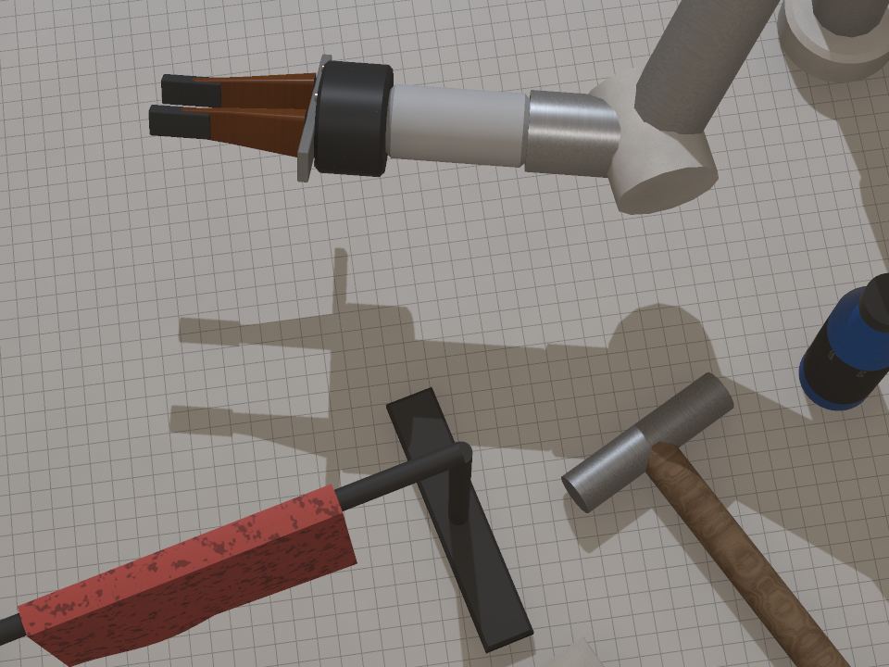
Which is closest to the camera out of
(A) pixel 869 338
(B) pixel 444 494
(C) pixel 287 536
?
(C) pixel 287 536

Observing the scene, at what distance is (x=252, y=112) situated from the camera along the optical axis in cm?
98.1

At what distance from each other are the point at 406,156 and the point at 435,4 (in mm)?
204

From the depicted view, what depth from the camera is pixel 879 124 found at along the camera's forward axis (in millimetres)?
1136

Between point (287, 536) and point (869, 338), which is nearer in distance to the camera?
point (287, 536)

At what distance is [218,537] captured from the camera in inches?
34.67

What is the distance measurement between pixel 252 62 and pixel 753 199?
1.099 feet

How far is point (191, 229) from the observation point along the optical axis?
1.11m

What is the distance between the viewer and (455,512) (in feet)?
3.32

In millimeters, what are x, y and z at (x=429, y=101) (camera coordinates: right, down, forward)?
(-9, -129, 985)

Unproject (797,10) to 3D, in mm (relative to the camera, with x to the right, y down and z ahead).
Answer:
(224, -205, 1123)

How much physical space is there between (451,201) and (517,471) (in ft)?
0.59

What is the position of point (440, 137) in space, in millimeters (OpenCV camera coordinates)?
(-2, -109, 984)

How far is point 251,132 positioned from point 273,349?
160 mm

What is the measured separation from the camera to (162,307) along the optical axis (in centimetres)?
109.8

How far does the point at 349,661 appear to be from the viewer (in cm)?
103.0

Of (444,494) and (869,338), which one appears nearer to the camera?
(869,338)

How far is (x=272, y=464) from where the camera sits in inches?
42.00

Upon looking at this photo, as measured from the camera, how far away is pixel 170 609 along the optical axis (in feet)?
3.01

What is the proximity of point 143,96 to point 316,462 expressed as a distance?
10.62 inches

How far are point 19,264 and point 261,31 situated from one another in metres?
0.22

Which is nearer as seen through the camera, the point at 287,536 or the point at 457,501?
the point at 287,536

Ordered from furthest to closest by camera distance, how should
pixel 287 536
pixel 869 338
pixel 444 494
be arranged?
pixel 444 494 > pixel 869 338 > pixel 287 536
